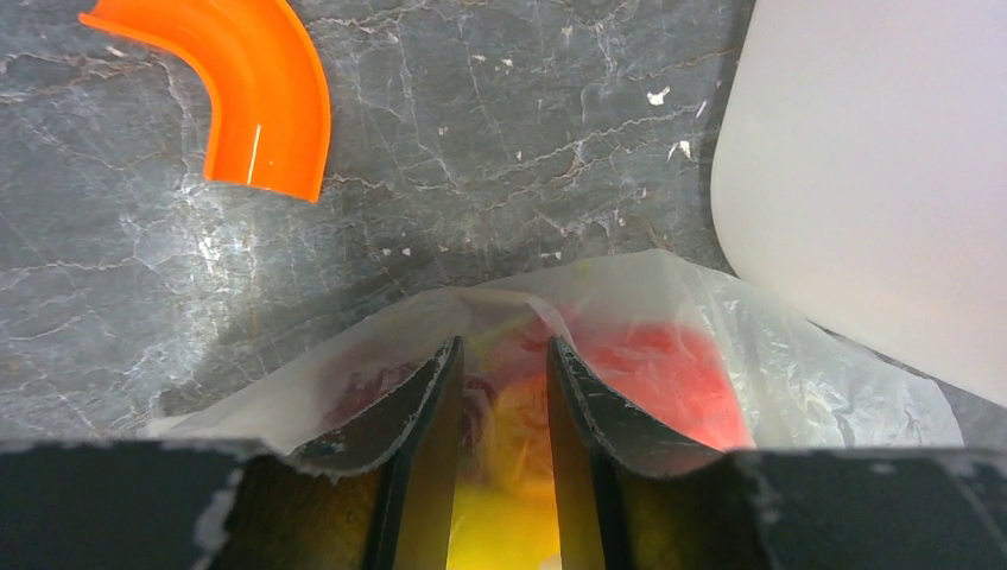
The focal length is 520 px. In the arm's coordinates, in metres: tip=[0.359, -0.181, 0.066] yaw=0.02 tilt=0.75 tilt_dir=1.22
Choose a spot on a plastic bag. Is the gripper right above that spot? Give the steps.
Plastic bag: at (711, 355)
Where the gripper would land: (472, 320)
Offset right in the picture ≈ 0.097 m
Offset up in the picture ≈ -0.021 m
Picture right, in the arm's axes = (cos(yaw), sin(yaw)) = (cos(0.02), sin(0.02)) = (1.000, 0.020)
Picture up, in the arm's axes = (-sin(yaw), cos(yaw)) = (-0.020, 1.000)
Move = offset right * picture right + offset up * picture up = 0.097 * (1.000, 0.020) + (-0.021) * (-0.020, 1.000) = (0.097, -0.019) m
Goal = tip + move = (0.359, -0.181) + (0.097, -0.019) = (0.456, -0.200) m
Length of the move = sqrt(0.097^2 + (-0.019)^2) = 0.099 m
Lined up (within 0.02 m)? 0.099 >= 0.02, so no
